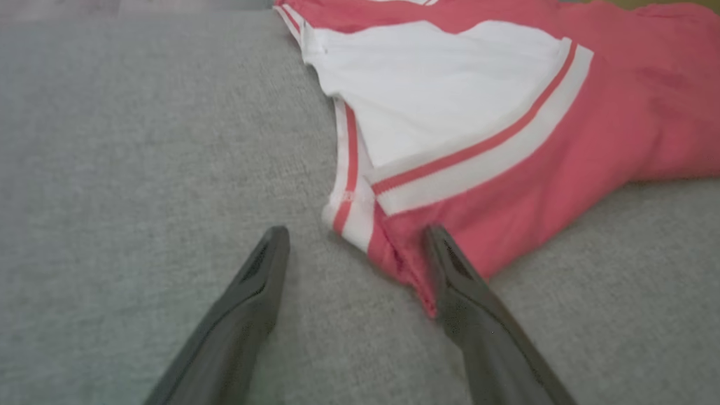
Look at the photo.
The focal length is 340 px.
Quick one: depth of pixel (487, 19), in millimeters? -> 212 millimetres
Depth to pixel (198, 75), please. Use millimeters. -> 155 millimetres
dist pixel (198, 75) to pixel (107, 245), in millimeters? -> 94 millimetres
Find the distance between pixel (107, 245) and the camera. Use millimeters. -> 95 millimetres
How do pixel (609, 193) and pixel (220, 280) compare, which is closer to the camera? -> pixel (220, 280)
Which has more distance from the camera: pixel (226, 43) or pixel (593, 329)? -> pixel (226, 43)
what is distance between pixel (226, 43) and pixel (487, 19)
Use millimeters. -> 157 millimetres
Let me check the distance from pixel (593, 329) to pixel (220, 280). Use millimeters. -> 112 millimetres
